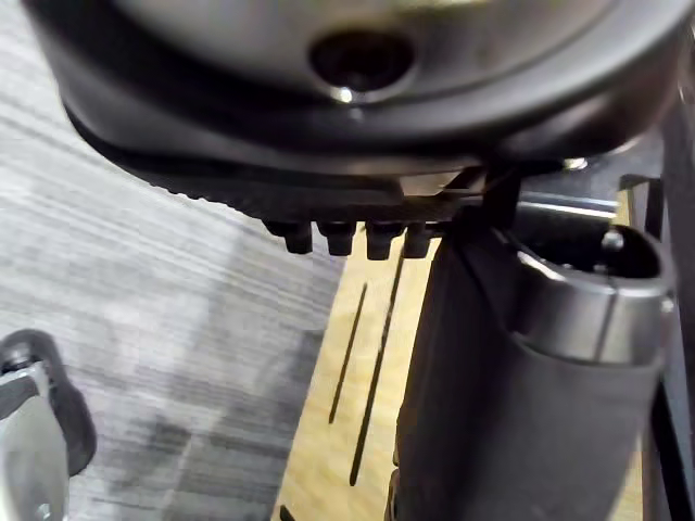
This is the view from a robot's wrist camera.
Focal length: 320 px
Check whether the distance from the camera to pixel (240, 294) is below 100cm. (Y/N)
Y
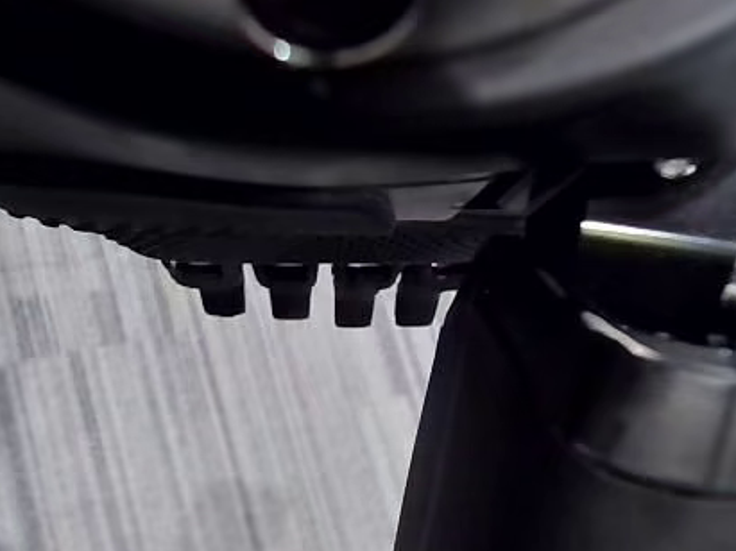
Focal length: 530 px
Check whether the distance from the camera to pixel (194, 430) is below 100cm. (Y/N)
Y
